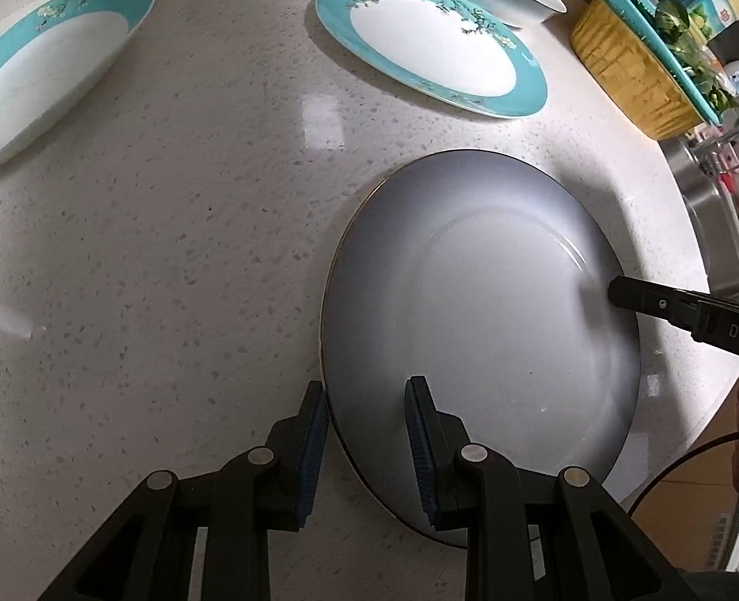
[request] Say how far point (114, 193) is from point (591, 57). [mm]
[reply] It's about 517 mm.
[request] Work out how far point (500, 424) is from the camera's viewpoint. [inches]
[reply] Approximately 5.3 in.
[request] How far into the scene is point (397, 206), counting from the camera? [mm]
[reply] Roughly 129 mm.
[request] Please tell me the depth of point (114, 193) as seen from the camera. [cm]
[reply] Depth: 11.3 cm.
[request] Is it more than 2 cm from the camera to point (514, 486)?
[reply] Yes.
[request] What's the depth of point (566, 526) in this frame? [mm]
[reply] Close to 52 mm.
